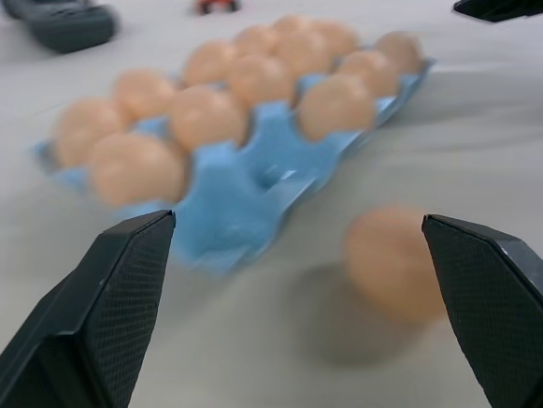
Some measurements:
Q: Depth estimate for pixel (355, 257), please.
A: Roughly 13.5 cm
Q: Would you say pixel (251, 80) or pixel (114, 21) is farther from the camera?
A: Pixel (114, 21)
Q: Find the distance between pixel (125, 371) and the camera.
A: Roughly 6.9 cm
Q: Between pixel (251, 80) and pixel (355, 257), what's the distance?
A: Roughly 12.6 cm
